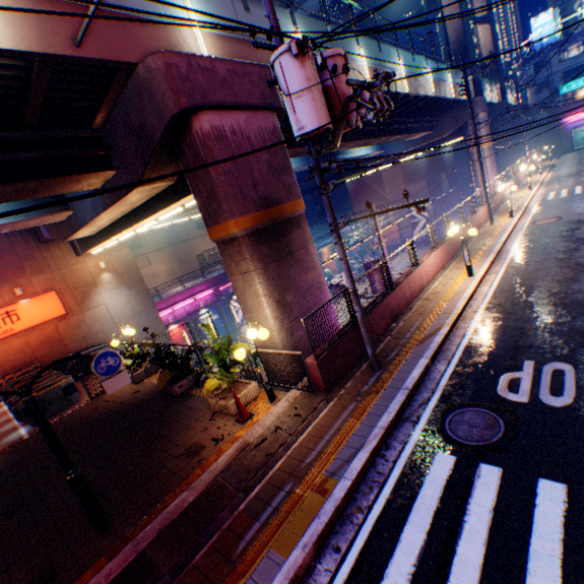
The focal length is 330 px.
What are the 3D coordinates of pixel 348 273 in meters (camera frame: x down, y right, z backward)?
(-0.48, 1.46, -8.27)

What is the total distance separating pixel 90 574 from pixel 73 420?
807 centimetres

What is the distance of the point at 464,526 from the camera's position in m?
4.72

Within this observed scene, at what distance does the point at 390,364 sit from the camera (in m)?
9.07

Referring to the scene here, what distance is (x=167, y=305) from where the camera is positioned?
29515mm

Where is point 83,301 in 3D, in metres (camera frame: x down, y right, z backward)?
(0.56, -13.37, -21.24)

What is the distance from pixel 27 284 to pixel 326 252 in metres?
34.4

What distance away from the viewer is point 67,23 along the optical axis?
275 inches

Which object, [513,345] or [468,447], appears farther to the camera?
[513,345]

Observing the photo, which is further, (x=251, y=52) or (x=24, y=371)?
(x=24, y=371)

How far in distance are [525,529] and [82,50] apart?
11.9 metres

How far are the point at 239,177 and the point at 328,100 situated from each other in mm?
3137

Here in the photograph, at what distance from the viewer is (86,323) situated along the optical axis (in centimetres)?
2129

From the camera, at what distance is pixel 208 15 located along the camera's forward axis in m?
4.61

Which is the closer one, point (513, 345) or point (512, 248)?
point (513, 345)

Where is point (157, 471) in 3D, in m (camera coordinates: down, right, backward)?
(4.19, -3.12, -7.71)

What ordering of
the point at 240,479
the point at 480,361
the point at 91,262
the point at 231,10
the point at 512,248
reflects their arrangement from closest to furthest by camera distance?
the point at 240,479 < the point at 480,361 < the point at 231,10 < the point at 512,248 < the point at 91,262

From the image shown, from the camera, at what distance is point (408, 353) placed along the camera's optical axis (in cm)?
923

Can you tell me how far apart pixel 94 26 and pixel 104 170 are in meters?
4.07

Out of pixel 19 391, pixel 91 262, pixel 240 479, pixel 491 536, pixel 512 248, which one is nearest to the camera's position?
pixel 491 536

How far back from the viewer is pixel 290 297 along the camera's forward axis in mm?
10233

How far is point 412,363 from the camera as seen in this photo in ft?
28.7

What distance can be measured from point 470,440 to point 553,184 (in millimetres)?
32461
